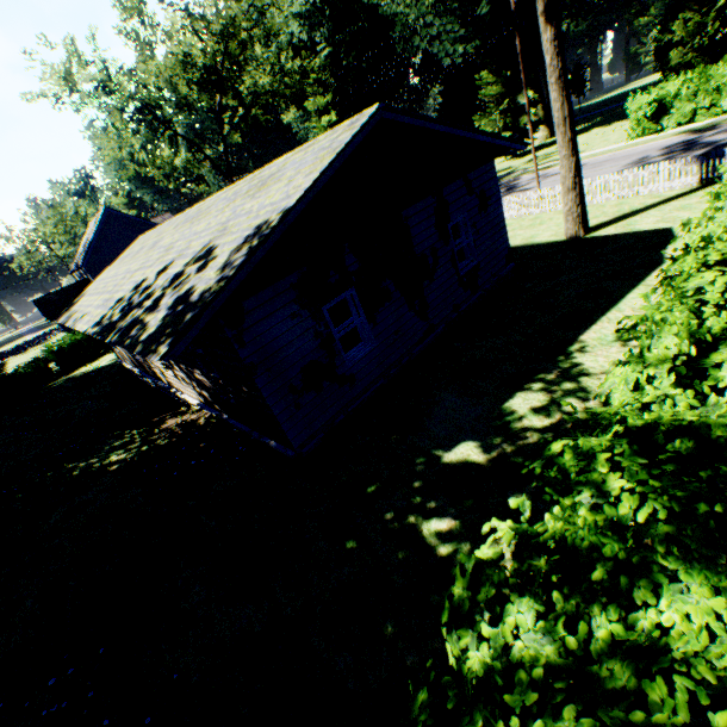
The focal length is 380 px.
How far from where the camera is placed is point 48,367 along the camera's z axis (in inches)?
1200

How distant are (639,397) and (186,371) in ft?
36.6

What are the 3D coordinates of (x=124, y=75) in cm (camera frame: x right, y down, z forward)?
(-1754, -2110, 2839)

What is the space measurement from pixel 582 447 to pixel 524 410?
4.33 m

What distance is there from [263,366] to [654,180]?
64.6 ft

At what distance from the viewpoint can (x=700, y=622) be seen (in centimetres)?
224

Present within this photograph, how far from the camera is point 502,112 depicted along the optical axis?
41.9 meters

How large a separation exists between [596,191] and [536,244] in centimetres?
722

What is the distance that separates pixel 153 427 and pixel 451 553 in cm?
1291

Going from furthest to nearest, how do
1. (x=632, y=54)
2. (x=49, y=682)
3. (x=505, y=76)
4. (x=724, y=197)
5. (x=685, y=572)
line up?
1. (x=632, y=54)
2. (x=505, y=76)
3. (x=724, y=197)
4. (x=49, y=682)
5. (x=685, y=572)

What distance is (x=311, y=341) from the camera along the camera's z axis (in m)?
8.27

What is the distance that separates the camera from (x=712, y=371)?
3675 mm

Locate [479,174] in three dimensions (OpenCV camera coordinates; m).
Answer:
(3.54, -5.75, 11.66)

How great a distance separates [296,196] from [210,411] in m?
7.56

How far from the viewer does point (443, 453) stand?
278 inches

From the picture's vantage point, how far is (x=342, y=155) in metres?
7.65

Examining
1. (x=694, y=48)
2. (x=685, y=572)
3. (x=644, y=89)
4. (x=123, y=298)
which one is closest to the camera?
(x=685, y=572)

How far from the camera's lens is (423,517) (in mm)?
6013

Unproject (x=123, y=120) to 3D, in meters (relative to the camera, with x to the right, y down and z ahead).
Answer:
(-20.74, -20.91, 33.35)

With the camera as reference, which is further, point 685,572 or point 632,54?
point 632,54

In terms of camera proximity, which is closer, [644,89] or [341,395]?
[341,395]

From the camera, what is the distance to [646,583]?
7.91ft

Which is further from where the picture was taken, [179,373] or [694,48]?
[694,48]
